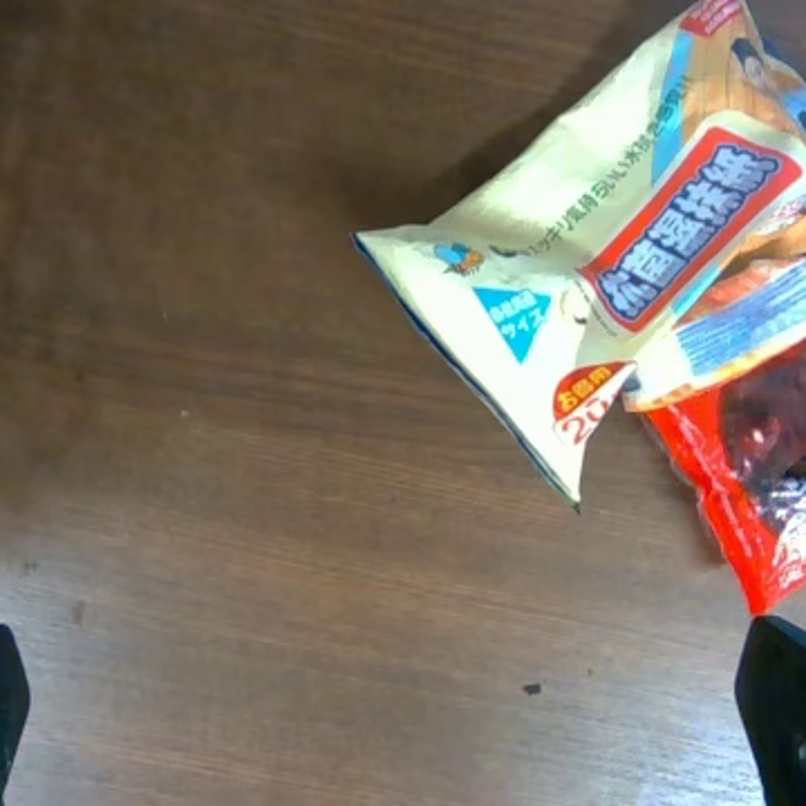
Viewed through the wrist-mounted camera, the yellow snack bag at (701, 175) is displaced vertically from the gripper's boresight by 0.029 m up.
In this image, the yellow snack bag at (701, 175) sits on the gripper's right.
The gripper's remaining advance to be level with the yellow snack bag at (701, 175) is 0.220 m.
